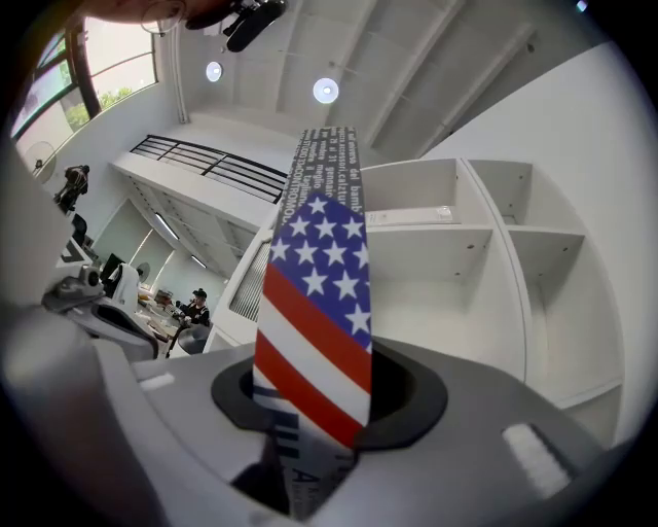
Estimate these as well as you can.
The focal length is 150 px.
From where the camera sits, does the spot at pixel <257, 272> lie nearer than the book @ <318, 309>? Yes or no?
no
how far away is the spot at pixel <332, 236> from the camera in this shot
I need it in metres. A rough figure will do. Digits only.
0.07
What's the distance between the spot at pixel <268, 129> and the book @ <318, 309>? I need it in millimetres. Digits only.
4742
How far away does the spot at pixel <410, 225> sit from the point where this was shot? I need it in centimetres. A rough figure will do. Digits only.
31
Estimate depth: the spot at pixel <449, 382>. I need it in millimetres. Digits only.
41
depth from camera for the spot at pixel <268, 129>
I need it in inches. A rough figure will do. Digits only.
121
